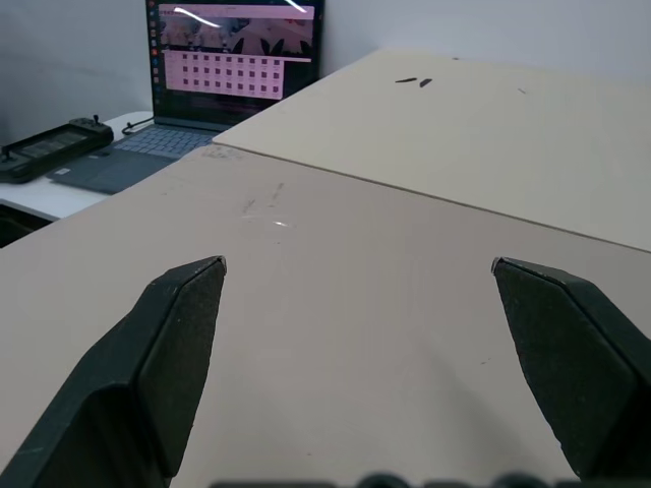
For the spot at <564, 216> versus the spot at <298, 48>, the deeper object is the spot at <298, 48>.
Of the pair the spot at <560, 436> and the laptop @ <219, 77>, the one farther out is the laptop @ <219, 77>.
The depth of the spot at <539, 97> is 0.452 meters.
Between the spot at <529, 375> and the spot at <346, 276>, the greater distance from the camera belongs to the spot at <346, 276>.
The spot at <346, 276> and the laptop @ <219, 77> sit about 0.640 meters from each other.
